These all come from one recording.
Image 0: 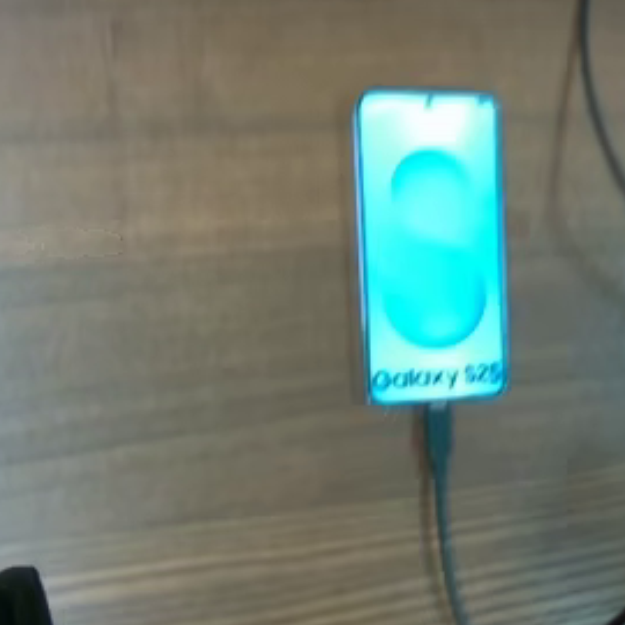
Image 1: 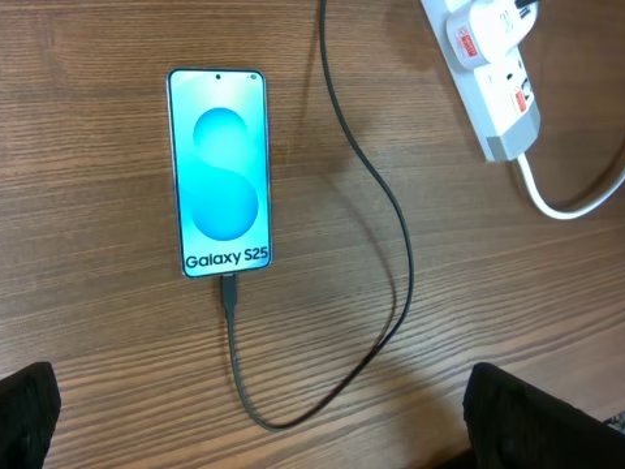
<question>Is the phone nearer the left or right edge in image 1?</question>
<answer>left</answer>
